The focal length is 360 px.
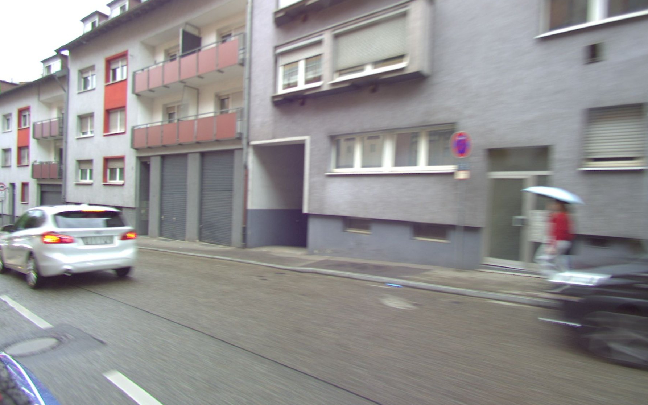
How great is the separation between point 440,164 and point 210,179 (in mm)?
9859

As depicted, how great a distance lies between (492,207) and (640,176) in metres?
2.62

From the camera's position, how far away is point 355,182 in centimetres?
1061

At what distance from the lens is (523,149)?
8.04 meters

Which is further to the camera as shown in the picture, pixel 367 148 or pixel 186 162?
pixel 186 162

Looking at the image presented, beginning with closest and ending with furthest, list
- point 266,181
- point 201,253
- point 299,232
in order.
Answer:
point 201,253 → point 266,181 → point 299,232

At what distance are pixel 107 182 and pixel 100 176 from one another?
63cm

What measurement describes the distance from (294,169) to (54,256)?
10.3m

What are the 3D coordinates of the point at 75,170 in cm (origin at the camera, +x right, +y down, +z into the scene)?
(-1564, -193, 2247)

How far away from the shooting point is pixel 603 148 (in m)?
7.20

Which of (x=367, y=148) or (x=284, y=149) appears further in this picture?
(x=284, y=149)

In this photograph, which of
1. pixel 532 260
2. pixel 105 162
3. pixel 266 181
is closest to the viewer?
pixel 532 260

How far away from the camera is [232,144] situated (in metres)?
14.2

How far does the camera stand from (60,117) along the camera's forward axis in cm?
2591

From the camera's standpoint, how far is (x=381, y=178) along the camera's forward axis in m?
10.0

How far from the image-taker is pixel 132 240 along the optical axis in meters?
6.76

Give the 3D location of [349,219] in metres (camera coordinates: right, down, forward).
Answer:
(0.76, 0.51, 11.09)

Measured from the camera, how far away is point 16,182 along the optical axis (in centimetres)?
2778

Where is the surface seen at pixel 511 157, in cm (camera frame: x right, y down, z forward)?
(419, -98, 817)

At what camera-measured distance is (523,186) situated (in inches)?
316

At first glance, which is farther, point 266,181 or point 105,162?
point 105,162

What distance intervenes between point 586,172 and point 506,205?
1.60 metres

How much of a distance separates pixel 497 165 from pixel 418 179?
187 cm
